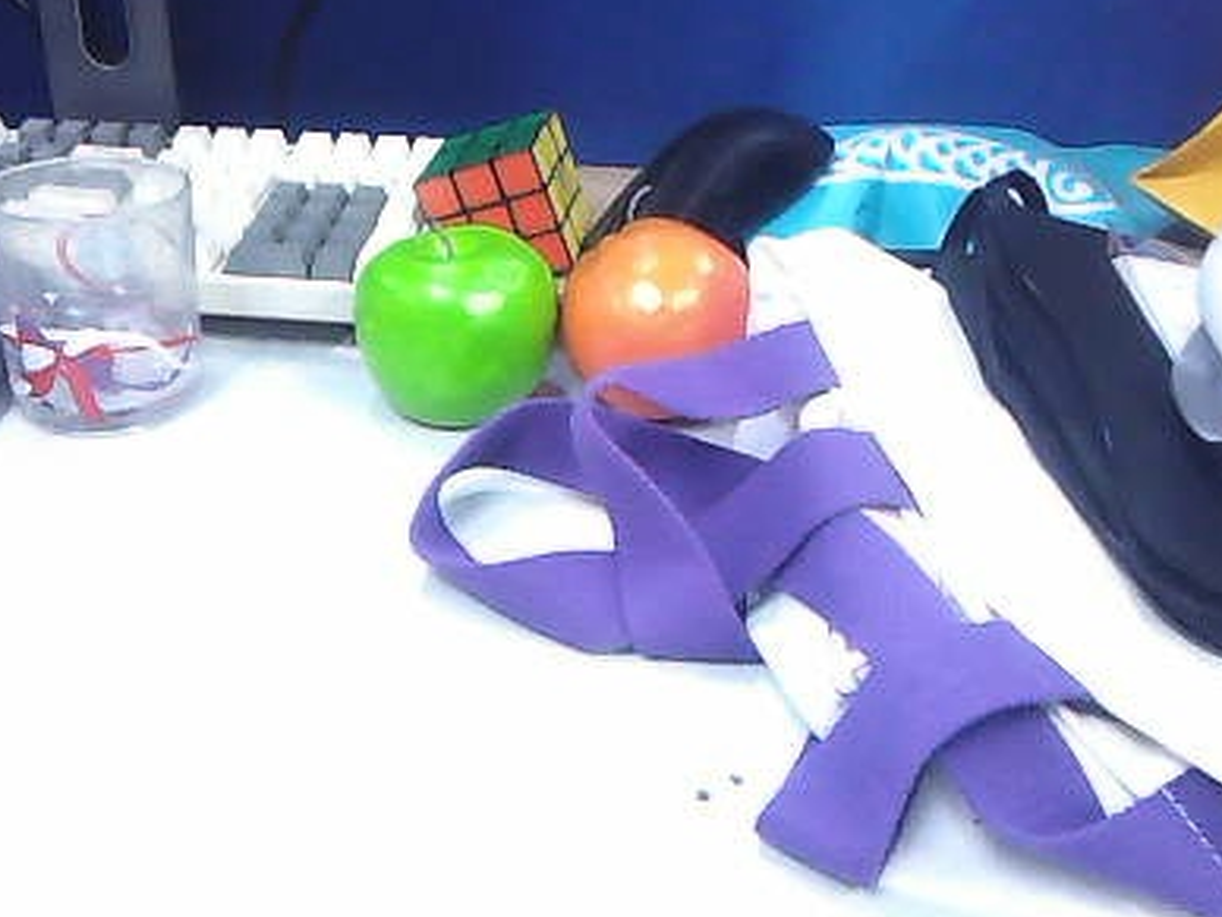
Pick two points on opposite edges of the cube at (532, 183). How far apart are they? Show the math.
Physical size: about 6.9 cm
Edge pixels: (443, 148), (587, 205)
Apparent size = sqrt((587 - 443)^2 + (205 - 148)^2) = 155 px
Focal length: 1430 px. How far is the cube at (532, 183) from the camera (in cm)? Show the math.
Distance from the camera = focal length * physical size / apparent size = 1430 * 6.9 / 155 = 63.7 cm
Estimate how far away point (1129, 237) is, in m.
0.563
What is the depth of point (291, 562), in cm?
47.5
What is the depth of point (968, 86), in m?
0.727
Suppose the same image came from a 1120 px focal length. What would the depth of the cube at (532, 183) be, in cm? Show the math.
Distance from the camera = focal length * physical size / apparent size = 1120 * 6.9 / 155 = 49.9 cm
